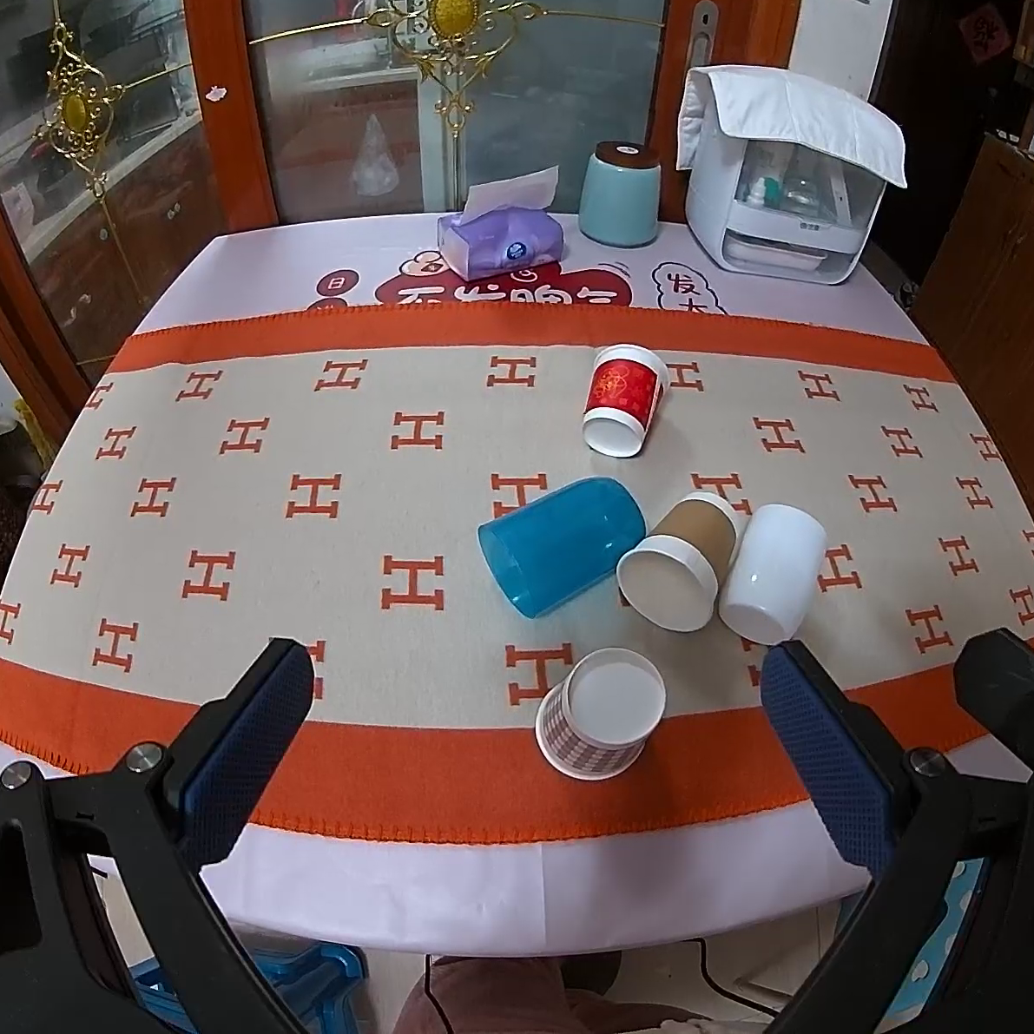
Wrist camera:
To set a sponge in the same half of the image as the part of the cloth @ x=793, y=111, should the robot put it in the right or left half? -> right
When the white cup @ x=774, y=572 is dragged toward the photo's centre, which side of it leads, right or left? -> left
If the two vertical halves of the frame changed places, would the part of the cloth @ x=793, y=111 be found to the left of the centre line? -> yes
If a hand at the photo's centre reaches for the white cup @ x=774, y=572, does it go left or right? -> right
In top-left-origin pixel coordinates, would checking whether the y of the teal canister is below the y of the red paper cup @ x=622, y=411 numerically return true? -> yes
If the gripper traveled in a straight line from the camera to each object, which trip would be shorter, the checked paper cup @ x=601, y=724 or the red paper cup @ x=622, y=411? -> the checked paper cup
